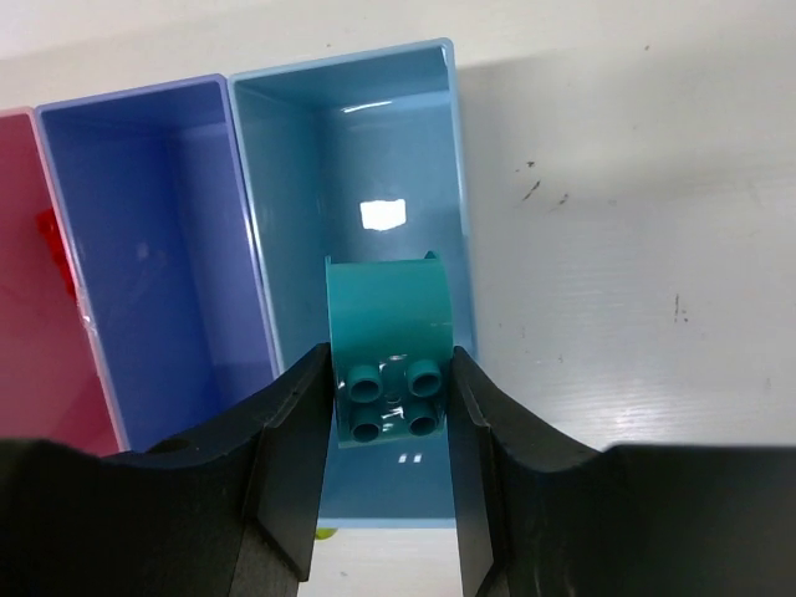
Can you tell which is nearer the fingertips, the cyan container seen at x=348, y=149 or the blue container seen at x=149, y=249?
The cyan container.
